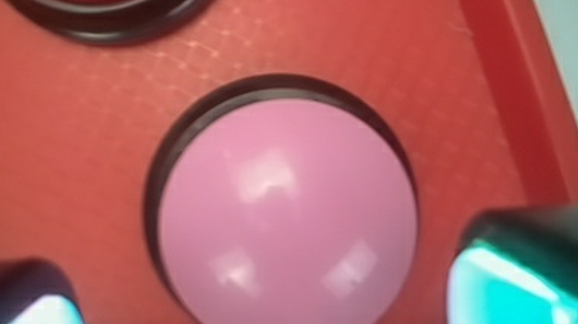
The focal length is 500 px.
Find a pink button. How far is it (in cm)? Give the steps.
Location: (284, 220)
Edge pixels: (145, 204), (416, 225)
Size in the image = √((416 − 145)² + (225 − 204)²) = 272 px
Actual size ≈ 7.7 cm
Distance from the camera = focal length × actual size ÷ size in the image = 500 × 7.7 ÷ 272 = 14.2 cm
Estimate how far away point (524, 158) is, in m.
0.170
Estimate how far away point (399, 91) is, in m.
0.174
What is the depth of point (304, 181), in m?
0.134
